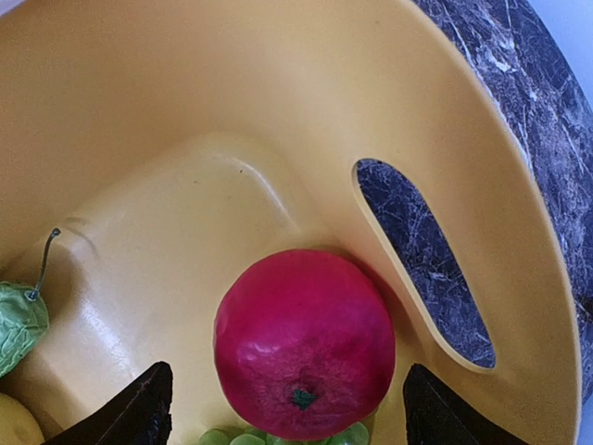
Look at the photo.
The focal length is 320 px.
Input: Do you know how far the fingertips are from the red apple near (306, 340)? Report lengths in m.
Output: Around 0.018 m to the red apple near (306, 340).
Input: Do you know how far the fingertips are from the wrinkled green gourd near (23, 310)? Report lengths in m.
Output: Around 0.123 m to the wrinkled green gourd near (23, 310).
